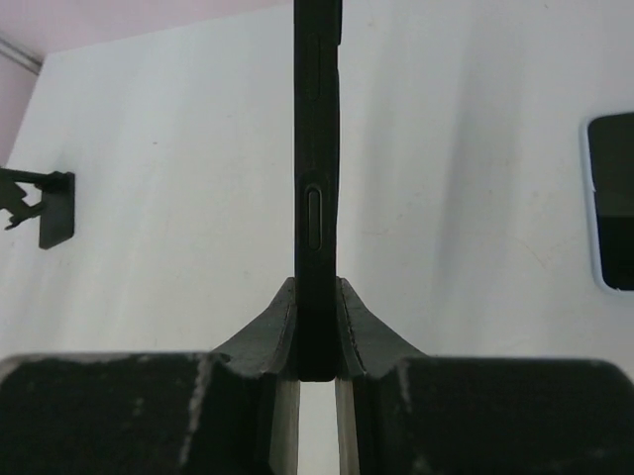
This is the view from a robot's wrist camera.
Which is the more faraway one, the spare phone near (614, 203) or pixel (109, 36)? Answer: pixel (109, 36)
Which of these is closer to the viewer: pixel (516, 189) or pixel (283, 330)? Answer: pixel (283, 330)
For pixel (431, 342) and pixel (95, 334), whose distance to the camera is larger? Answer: pixel (95, 334)
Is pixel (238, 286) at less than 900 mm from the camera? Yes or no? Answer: Yes
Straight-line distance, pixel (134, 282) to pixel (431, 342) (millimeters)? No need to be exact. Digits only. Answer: 377
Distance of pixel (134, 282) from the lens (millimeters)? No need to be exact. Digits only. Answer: 499
